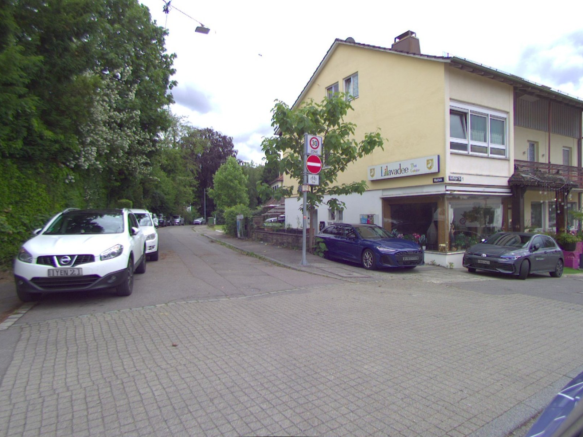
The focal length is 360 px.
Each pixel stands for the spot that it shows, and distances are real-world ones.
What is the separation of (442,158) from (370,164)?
362 centimetres

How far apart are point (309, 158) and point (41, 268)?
25.4ft

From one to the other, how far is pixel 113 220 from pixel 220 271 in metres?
3.04

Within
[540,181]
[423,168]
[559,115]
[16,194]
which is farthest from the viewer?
[559,115]

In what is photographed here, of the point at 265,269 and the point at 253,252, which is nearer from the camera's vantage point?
the point at 265,269

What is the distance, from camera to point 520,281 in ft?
34.2

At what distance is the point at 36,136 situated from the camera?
8.48 m

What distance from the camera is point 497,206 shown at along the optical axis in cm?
1536

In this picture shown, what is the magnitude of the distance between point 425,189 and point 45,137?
12.3m

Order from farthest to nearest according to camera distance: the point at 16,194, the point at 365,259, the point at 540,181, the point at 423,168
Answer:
the point at 540,181, the point at 423,168, the point at 365,259, the point at 16,194

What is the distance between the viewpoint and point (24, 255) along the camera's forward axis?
19.0 ft

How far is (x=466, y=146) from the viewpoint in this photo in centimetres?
1356

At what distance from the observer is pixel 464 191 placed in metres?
13.6

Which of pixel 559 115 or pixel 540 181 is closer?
pixel 540 181

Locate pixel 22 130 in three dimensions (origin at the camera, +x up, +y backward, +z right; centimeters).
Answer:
(188, -784, -599)

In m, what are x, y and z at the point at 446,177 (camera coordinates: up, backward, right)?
(1.41, -13.02, 5.51)

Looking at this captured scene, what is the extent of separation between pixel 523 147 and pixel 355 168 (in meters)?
8.78

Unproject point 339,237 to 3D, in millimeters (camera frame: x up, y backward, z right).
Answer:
(-670, -13424, 1750)

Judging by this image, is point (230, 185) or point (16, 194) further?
point (230, 185)

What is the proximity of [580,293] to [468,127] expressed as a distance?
7.13m

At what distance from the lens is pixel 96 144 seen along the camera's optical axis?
1173 centimetres

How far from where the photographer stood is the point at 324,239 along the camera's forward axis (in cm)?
1420

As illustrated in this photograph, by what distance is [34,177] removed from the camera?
875 cm
